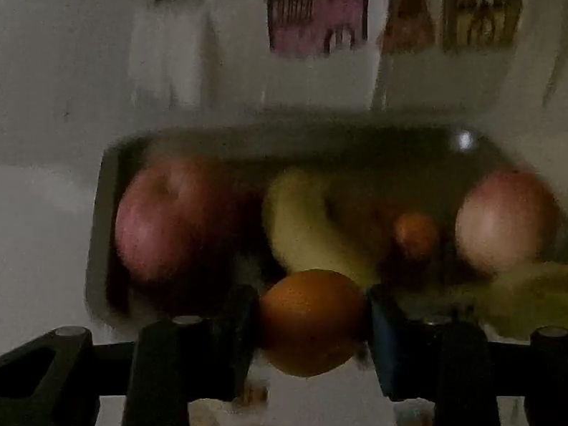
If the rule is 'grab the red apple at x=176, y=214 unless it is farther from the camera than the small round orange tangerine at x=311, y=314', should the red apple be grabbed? no
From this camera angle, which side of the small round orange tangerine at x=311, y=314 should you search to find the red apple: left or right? left
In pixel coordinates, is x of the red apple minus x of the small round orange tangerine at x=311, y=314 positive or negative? negative
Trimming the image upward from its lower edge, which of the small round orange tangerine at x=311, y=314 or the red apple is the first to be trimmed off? the small round orange tangerine
